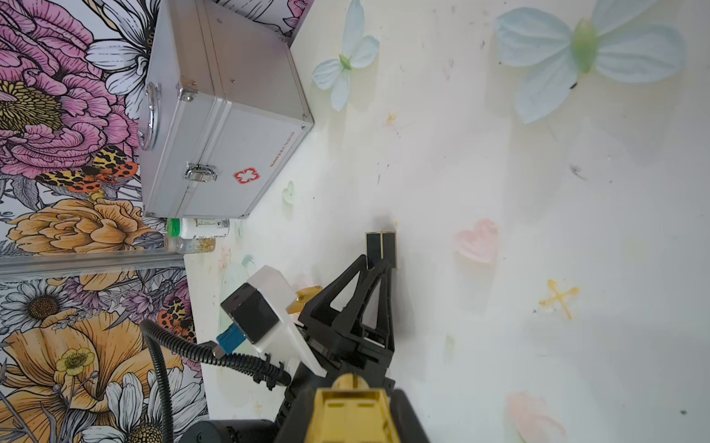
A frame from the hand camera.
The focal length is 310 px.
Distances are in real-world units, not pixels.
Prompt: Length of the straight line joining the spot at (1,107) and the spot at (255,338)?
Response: about 51.8 cm

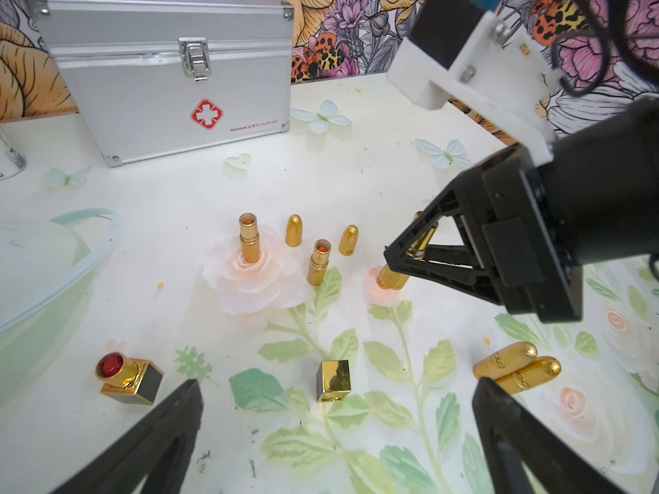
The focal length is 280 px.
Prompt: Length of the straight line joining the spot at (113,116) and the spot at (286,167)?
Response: about 20.8 cm

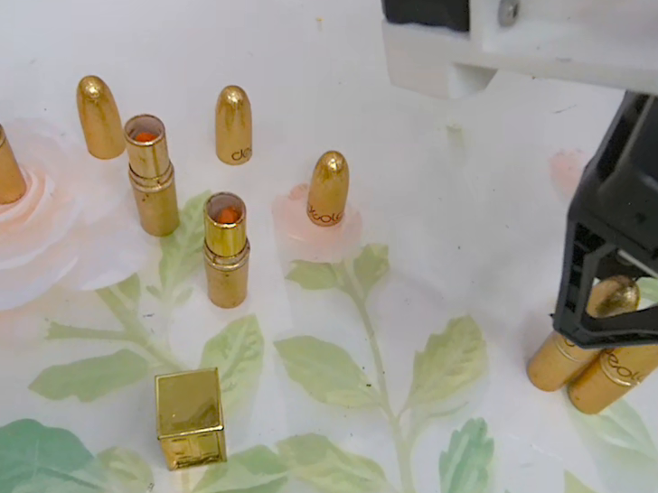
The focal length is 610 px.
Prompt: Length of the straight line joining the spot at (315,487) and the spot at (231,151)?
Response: about 16.9 cm

